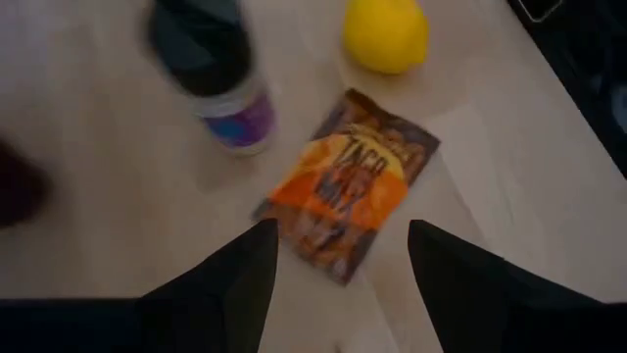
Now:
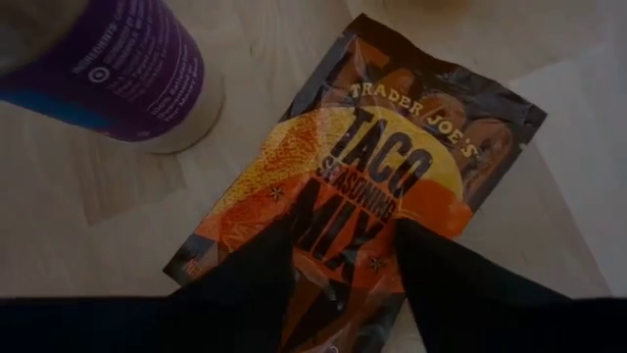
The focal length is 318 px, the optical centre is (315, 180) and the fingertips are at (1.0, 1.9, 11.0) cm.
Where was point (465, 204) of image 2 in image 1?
[405, 183]
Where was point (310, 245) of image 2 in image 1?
[328, 202]
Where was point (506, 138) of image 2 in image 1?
[422, 152]
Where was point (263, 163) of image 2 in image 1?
[302, 161]
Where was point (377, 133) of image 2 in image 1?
[361, 148]
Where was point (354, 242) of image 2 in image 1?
[350, 201]
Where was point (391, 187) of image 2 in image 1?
[369, 175]
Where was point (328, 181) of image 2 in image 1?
[336, 171]
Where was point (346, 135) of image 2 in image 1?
[345, 149]
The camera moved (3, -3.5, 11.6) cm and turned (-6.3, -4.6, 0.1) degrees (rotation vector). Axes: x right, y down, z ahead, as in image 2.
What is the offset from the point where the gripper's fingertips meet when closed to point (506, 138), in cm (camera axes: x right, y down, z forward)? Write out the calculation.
Match in image 1: (422, 152)
Lens distortion: small
Without the rotation = (422, 152) rotated by (6.3, 4.6, -0.1) degrees = (453, 115)
Disparity in x = 453 - 506 = -53 px
Pixels from centre = 453 - 315 = 138 px
Depth = (focal length * move right - pixels from centre * move ahead) / disparity = (318 * 3 - 138 * 11.6) / (-53) = (954 - 1600.8) / (-53) = -646.8 / (-53) = 12.2 cm
Right of the camera = (x - centre x) * depth / focal length = (506 - 315) * 12.2 / 318 = 7.3 cm
Down from the camera = (y - centre y) * depth / focal length = (138 - 180) * 12.2 / 318 = -1.6 cm
Offset = (right, down, depth) - fingertips = (7.3, -1.6, 12.2) - (1.0, 1.9, 11.0) = (6.3, -3.5, 1.2) cm
Between the fingers? no
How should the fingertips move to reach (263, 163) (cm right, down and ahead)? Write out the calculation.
Match in image 1: (302, 161)
Lens distortion: small
Without the rotation = (302, 161) rotated by (6.3, 4.6, -0.1) degrees = (328, 126)
Disparity in x = 328 - 263 = 65 px
Pixels from centre = 328 - 315 = 13 px
Depth = (focal length * move right - pixels from centre * move ahead) / disparity = (318 * 3 - 13 * 11.6) / 65 = (954 - 150.8) / 65 = 803.2 / 65 = 12.4 cm
Right of the camera = (x - centre x) * depth / focal length = (263 - 315) * 12.4 / 318 = -2.0 cm
Down from the camera = (y - centre y) * depth / focal length = (163 - 180) * 12.4 / 318 = -0.7 cm
Offset = (right, down, depth) - fingertips = (-2.0, -0.7, 12.4) - (1.0, 1.9, 11.0) = (-3.0, -2.6, 1.4) cm
Between the fingers? no
